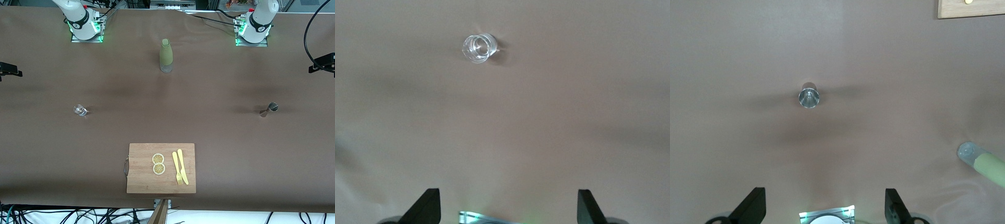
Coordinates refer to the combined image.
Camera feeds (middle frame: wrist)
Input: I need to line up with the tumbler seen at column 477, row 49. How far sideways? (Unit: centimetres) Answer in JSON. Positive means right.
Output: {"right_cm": -8.3}
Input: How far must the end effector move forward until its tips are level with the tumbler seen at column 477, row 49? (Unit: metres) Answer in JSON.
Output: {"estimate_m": 0.330}
